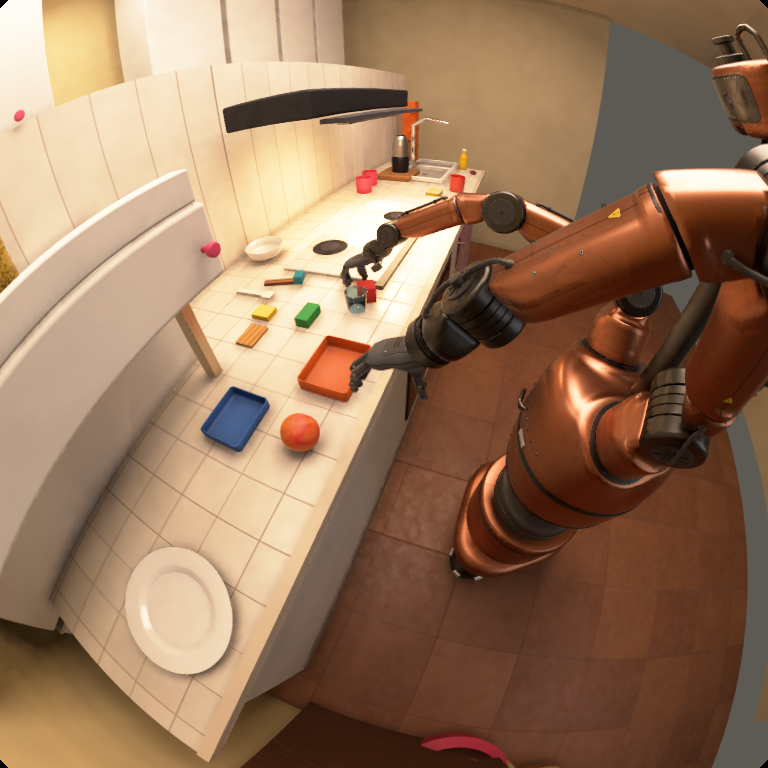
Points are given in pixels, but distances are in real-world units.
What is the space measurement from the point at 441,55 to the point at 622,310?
9.739ft

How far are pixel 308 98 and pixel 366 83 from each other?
1437 mm

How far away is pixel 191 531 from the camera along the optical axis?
1.606 ft

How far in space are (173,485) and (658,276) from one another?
780mm

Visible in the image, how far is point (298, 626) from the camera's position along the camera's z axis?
29.49 inches

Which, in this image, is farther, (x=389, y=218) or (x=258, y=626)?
(x=389, y=218)

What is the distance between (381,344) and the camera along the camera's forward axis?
16.54 inches

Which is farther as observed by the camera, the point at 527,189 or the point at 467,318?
the point at 527,189

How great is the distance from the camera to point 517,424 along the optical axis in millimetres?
713

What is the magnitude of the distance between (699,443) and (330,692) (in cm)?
147.2

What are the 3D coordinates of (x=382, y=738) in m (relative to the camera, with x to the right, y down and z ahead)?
(-0.006, 1.303, 0.672)

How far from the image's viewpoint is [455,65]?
1.788 metres

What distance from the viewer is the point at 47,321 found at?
222 mm

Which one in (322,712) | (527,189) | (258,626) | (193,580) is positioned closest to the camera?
(258,626)

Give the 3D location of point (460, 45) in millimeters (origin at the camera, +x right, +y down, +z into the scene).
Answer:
(653, -2888, 1616)

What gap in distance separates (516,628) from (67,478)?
5.313 feet

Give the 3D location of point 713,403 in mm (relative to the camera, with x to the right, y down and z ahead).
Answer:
(337, 20, 208)

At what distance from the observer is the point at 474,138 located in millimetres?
2296

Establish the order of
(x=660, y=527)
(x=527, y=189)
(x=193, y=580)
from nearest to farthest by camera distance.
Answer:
(x=193, y=580), (x=660, y=527), (x=527, y=189)

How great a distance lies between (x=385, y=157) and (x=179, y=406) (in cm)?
233.6

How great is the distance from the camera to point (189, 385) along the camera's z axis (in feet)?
2.351

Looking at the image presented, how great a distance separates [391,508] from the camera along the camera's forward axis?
143.5 cm
